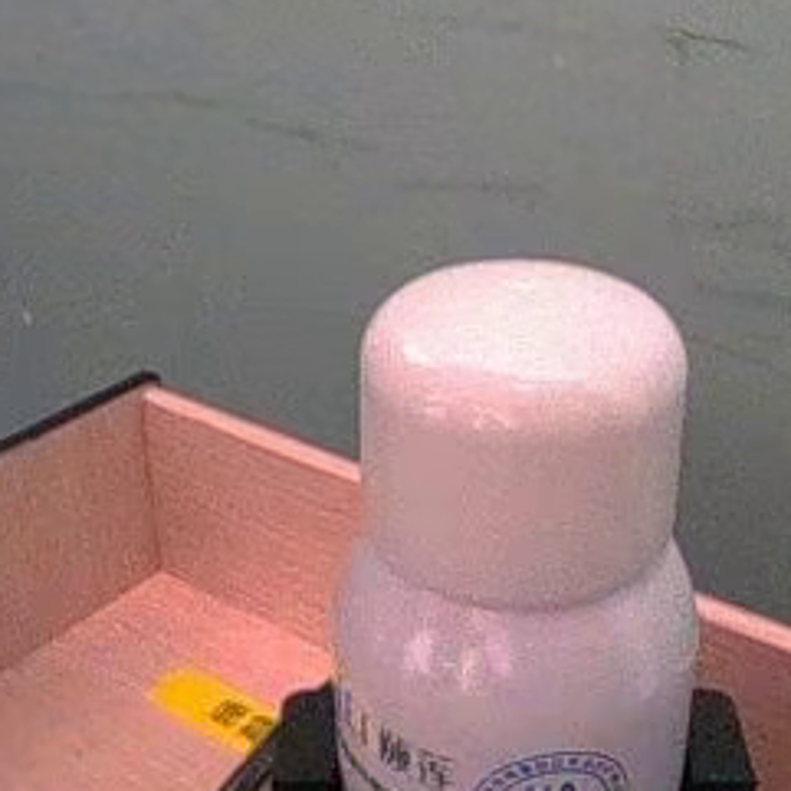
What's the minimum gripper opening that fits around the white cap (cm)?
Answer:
around 3.0cm
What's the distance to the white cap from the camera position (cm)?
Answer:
around 11.5cm
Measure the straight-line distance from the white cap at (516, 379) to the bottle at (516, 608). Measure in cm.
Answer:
around 2.4cm
